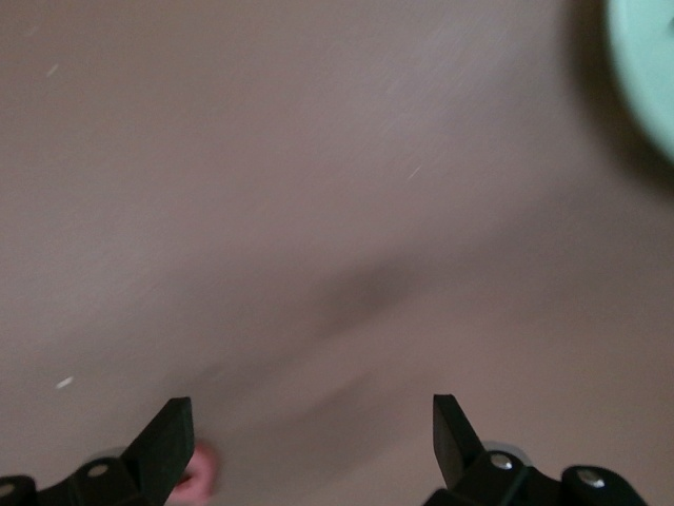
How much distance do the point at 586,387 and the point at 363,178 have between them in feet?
0.565

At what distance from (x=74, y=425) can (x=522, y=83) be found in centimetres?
31.0

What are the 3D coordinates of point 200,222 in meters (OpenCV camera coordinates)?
(-0.074, -0.017, 0.217)

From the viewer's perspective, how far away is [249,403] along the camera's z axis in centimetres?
23.1

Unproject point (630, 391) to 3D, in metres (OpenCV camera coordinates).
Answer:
(0.166, 0.078, 0.230)

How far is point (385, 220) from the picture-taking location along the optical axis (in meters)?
0.217

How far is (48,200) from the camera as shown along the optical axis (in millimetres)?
215

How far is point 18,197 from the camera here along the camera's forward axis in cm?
21.5

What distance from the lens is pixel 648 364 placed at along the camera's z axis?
22.7 centimetres

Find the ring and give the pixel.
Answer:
[197,480]

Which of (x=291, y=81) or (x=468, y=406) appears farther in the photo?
(x=468, y=406)

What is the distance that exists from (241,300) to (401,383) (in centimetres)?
10.0

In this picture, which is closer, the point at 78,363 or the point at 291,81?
the point at 291,81

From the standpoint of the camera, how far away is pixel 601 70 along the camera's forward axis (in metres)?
0.203

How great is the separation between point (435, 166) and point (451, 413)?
0.422 feet

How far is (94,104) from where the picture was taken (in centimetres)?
20.9

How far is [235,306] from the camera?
0.223 m
